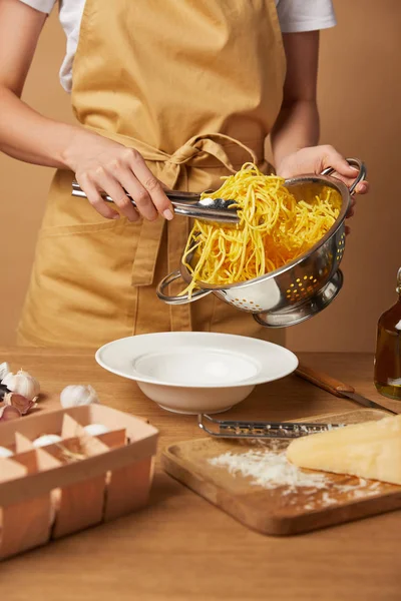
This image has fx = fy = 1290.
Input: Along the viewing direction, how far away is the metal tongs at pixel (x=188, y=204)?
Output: Its depth is about 169 centimeters.
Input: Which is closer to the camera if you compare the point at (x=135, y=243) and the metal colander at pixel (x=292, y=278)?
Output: The closer one is the metal colander at pixel (x=292, y=278).
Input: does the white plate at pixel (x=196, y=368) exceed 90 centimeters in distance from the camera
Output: yes
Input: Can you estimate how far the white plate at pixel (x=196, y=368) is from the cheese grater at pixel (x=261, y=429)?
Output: Close to 24 centimeters.
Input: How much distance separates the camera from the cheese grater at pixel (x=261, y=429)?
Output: 157 centimeters.
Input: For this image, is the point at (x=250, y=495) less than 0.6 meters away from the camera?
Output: no
